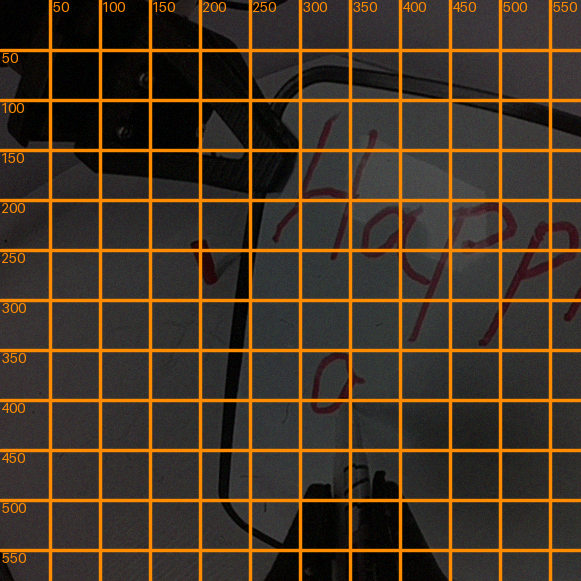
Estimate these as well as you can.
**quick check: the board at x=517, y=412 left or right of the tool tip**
right

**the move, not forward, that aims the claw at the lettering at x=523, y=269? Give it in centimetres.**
5 centimeters to the right; 4 centimeters up

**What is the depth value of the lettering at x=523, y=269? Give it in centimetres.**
around 11 centimeters

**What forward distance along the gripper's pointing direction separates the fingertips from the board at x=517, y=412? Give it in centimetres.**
around 3 centimeters

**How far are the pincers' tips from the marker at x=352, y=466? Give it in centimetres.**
around 1 centimeter

